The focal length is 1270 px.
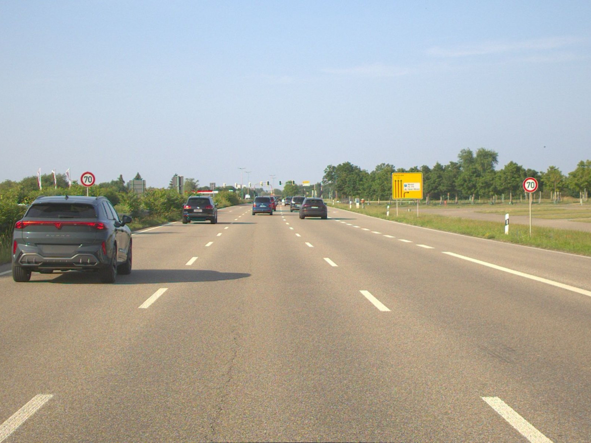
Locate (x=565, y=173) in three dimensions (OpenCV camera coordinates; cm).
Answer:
(1061, -188, 4975)

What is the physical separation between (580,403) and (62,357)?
5.15m

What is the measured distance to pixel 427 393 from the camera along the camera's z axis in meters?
10.1

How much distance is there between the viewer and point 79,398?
9787mm

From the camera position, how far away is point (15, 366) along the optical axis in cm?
1158

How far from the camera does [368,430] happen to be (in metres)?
8.48

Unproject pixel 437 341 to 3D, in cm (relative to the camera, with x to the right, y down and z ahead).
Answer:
(157, 131, 1393)

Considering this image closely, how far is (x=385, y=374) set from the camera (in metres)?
11.2

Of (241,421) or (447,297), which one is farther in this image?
(447,297)

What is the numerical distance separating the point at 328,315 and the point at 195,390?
683 cm

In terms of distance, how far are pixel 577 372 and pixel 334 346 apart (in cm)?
287

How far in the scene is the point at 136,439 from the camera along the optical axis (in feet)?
26.8

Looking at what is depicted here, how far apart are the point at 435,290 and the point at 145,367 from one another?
10.9 meters

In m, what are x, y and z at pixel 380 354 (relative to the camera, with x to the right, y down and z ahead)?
(0.86, 1.32, 12.72)

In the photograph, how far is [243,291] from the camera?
21136 millimetres

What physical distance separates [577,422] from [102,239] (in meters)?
13.7

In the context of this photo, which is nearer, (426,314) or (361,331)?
(361,331)

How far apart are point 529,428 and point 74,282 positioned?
15.4 m

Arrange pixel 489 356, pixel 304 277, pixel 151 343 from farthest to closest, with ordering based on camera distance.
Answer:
pixel 304 277 → pixel 151 343 → pixel 489 356

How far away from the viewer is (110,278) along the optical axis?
2189 cm

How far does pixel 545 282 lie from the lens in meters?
23.9

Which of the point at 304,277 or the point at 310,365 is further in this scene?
the point at 304,277

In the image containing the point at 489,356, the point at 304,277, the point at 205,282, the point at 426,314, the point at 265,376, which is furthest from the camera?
the point at 304,277
